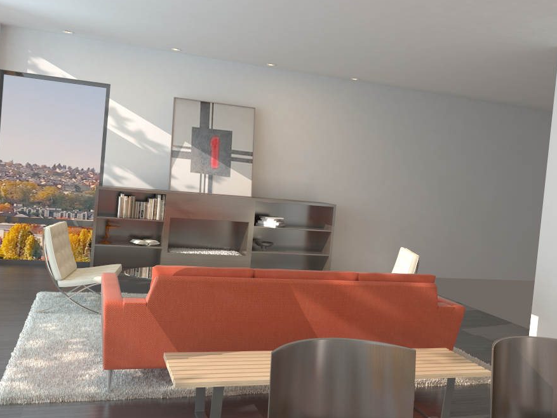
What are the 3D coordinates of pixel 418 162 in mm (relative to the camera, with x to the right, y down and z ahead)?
(2383, -793, 9510)

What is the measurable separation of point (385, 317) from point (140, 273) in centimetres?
245

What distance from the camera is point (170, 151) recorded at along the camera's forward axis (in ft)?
26.9

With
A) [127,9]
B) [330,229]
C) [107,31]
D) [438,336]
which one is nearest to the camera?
[438,336]

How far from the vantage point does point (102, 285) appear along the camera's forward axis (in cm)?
392

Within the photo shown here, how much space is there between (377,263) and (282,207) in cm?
200

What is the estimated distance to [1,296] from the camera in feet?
19.2

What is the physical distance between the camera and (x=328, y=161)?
9.00 metres

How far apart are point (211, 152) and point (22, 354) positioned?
450cm

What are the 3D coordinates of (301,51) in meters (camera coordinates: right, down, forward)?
(0.31, -2.05, 7.32)

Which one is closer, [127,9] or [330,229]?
[127,9]

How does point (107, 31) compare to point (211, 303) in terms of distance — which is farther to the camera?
point (107, 31)

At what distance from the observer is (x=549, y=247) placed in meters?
5.94

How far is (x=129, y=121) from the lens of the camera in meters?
8.00

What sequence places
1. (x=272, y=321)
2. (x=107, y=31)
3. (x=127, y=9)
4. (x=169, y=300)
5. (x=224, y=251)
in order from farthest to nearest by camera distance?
(x=224, y=251) → (x=107, y=31) → (x=127, y=9) → (x=272, y=321) → (x=169, y=300)

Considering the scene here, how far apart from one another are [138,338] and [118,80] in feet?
17.3

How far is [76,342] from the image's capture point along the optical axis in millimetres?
4486

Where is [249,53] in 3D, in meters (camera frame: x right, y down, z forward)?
(-0.39, -2.13, 7.69)

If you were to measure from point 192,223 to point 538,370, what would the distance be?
239 inches

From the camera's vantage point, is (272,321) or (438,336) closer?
(272,321)

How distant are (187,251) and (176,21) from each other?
119 inches

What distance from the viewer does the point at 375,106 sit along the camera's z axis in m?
9.18

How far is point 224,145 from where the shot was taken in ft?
26.9
